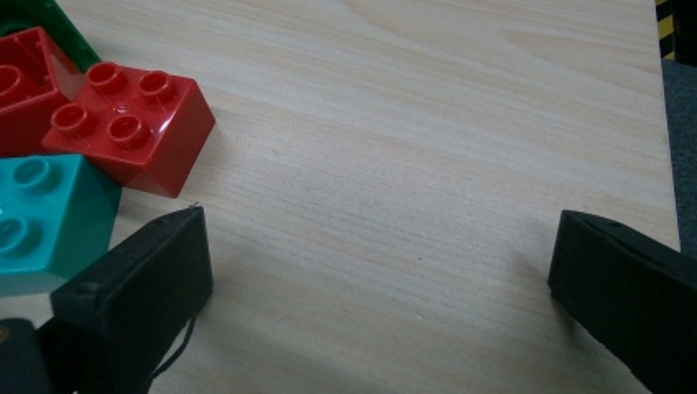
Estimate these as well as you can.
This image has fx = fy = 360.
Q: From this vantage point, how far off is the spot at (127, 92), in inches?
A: about 4.1in
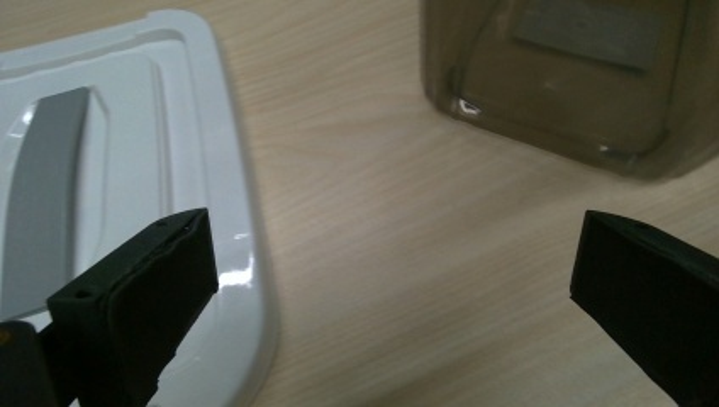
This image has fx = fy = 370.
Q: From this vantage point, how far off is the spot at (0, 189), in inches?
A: about 6.9in
